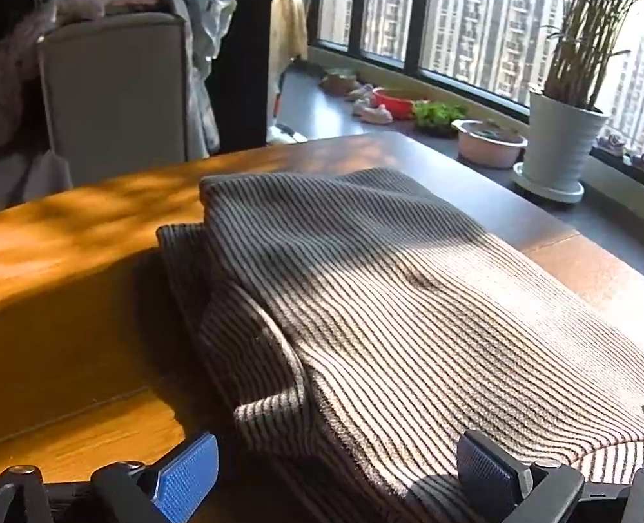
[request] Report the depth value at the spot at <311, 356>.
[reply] 7.4 inches
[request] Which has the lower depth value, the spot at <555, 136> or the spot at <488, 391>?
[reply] the spot at <488, 391>
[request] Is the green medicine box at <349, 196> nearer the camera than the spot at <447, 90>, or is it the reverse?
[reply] I can't spot any green medicine box.
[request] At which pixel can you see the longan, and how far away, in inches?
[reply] The camera can't see the longan from here.
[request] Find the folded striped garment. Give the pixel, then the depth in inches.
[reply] <399, 311>, 8.5 inches
